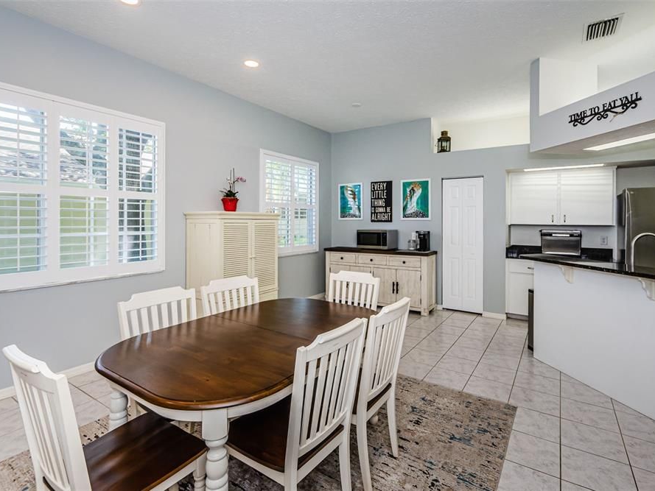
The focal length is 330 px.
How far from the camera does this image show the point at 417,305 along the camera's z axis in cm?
489

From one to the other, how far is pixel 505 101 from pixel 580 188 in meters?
1.55

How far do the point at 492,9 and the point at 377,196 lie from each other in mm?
3356

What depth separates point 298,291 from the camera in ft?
18.0

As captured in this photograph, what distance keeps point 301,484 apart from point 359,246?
4.03 meters

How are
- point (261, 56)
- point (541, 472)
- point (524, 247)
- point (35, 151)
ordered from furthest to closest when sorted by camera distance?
point (524, 247) > point (261, 56) > point (35, 151) > point (541, 472)

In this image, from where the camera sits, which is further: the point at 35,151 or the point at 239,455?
the point at 35,151

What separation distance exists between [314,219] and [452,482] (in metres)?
4.54

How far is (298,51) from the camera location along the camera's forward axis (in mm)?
3201

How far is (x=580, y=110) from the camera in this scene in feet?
9.96

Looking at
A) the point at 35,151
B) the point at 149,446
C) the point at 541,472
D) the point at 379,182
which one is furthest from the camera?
the point at 379,182

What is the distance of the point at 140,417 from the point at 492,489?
1.77 meters

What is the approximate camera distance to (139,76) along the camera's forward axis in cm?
345

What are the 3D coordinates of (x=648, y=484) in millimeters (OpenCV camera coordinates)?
(1671, 1246, 1632)

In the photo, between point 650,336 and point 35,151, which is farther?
point 35,151

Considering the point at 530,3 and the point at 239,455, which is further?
the point at 530,3

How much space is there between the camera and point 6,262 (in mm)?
2687

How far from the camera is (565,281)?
294cm

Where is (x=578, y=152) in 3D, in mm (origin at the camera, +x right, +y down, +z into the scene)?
(2892, -1076, 3647)

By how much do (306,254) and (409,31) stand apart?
143 inches

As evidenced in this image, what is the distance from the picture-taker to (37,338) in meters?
2.87

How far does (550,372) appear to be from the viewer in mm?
2968

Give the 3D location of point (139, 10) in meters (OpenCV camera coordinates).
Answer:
(-1.43, -1.81, 2.64)
